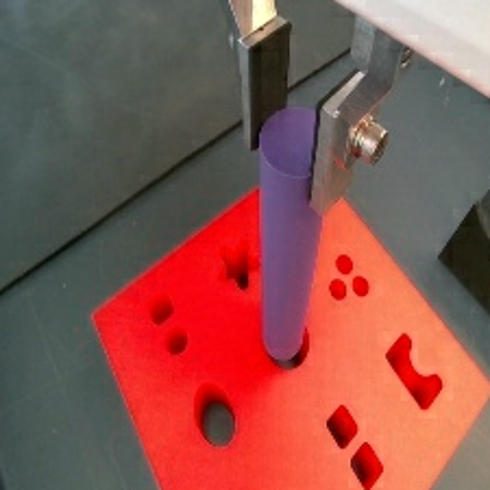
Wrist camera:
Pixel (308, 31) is 43mm above the tabletop.
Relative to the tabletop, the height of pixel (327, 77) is 0mm.
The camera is 314mm above the tabletop.
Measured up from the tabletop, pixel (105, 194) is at 18mm.
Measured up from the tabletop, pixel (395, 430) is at 50mm.
